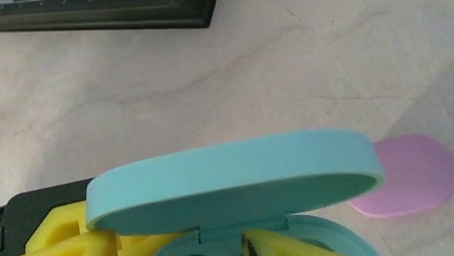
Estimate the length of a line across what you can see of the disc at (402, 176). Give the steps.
True size ≈ 4.1 cm
Edge pixels: (396, 137), (409, 214)
Apparent size = √((409 − 396)² + (214 − 137)²) = 78 px
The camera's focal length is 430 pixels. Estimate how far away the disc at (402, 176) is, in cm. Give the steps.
Distance from the camera = focal length × true size ÷ apparent size = 430 × 4.1 ÷ 78 = 22.6 cm
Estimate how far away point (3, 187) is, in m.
0.46
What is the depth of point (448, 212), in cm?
23.1
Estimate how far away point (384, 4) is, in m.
0.29
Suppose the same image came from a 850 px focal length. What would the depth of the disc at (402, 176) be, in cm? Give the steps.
Distance from the camera = focal length × true size ÷ apparent size = 850 × 4.1 ÷ 78 = 44.7 cm
